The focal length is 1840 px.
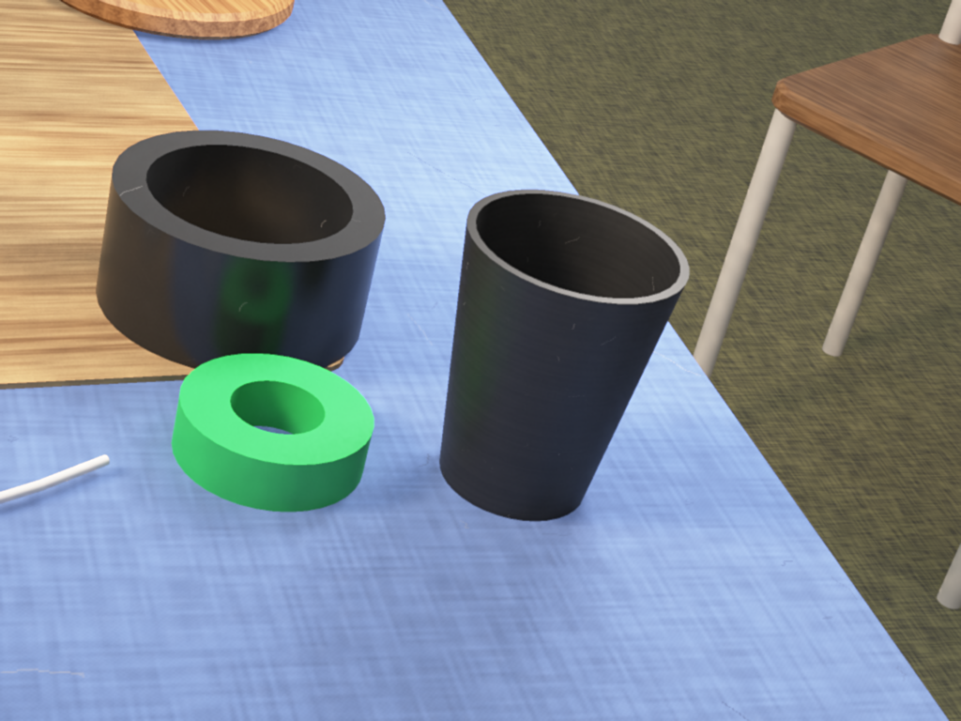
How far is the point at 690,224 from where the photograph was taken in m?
2.766

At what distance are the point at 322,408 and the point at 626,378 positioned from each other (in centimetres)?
10.4

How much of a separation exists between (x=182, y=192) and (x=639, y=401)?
0.192 metres

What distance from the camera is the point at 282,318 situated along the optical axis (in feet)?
2.121

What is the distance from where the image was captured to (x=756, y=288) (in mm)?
2632

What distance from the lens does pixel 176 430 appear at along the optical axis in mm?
606

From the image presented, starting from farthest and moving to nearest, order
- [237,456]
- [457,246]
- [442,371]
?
[457,246]
[442,371]
[237,456]

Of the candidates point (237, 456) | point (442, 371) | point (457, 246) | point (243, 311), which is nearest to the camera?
point (237, 456)

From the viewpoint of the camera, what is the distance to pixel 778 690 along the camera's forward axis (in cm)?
57.6

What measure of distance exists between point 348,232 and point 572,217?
0.085 meters

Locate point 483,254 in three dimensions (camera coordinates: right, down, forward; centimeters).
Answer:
(0.1, -3.3, 57.8)

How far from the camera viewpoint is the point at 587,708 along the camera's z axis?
548mm

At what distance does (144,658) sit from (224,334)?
6.05 inches

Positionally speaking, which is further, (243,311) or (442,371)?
(442,371)

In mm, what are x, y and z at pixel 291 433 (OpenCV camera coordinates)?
(-65, 25, 636)

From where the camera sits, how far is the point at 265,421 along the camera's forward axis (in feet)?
2.083

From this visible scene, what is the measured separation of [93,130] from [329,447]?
0.260 m

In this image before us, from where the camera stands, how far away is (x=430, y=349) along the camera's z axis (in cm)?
70.6

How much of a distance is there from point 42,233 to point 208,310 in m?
0.106

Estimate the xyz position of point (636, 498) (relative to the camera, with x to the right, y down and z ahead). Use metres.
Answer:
(0.055, 0.049, 0.650)

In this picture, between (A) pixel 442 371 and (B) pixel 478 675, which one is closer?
(B) pixel 478 675

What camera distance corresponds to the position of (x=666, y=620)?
594 millimetres

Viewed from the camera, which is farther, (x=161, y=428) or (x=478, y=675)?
(x=161, y=428)
